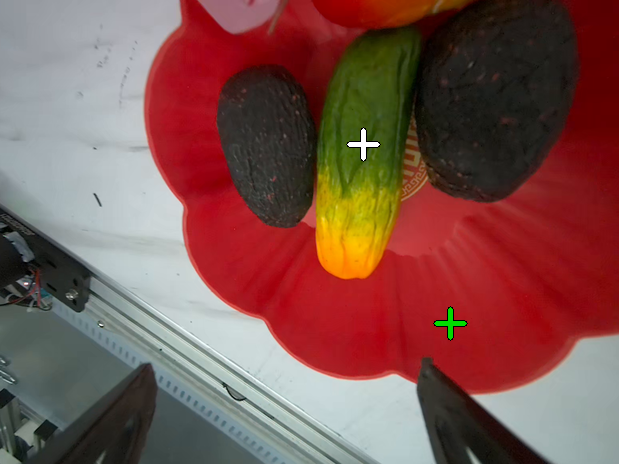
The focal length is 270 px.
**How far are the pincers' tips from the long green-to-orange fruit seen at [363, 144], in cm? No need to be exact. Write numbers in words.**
Ten centimetres

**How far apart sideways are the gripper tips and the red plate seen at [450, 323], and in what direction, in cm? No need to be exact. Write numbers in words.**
Ten centimetres right

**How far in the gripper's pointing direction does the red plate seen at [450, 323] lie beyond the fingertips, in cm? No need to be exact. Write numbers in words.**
Six centimetres

